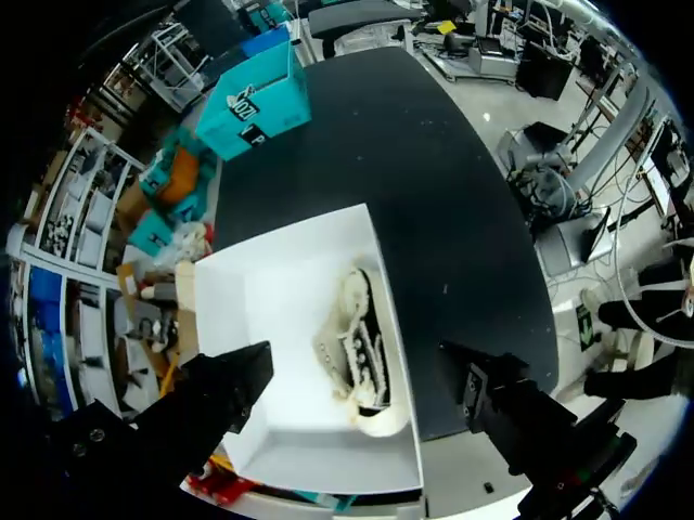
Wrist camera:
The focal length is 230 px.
**Question:** From this vantage point, how far off is the white box at (272,314)?
[A] 414 mm
[B] 249 mm
[C] 91 mm
[D] 150 mm
**Answer:** A

**Question:** Depth order question: does the surface at (412,94) come after the shoe at (358,347) going away from the camera?
[A] No
[B] Yes
**Answer:** B

**Question:** Which one is more distant from the lens: the surface at (242,171) or the surface at (388,450)?
[A] the surface at (388,450)
[B] the surface at (242,171)
**Answer:** B

**Question:** Between the surface at (346,168) and the surface at (182,131), which is further from where the shot was taken?
[A] the surface at (182,131)
[B] the surface at (346,168)
**Answer:** A

**Question:** Taking depth into account, what's the distance between the surface at (182,131) and the white box at (272,314)?
[A] 3743 mm
[B] 7219 mm
[C] 1941 mm
[D] 1006 mm
**Answer:** C

**Question:** The surface at (331,230) — depth?
[A] 1389 mm
[B] 664 mm
[C] 318 mm
**Answer:** C

